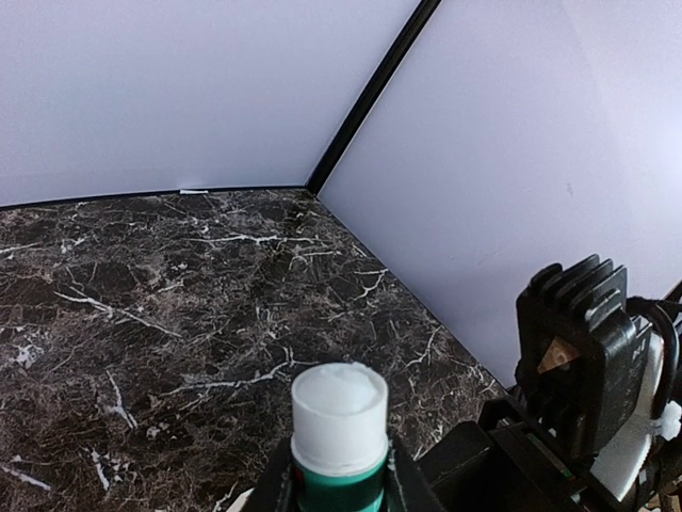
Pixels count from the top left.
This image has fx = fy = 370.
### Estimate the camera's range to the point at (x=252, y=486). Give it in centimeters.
The camera is 31.8 cm from the point at (x=252, y=486).

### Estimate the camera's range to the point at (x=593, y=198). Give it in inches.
Estimated at 23.4 in.

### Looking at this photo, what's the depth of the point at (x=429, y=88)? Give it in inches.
30.1 in.

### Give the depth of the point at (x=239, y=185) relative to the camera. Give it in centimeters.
78.3 cm or so.

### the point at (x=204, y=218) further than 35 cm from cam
yes

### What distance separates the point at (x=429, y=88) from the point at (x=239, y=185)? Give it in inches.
Somewhere around 19.3 in.

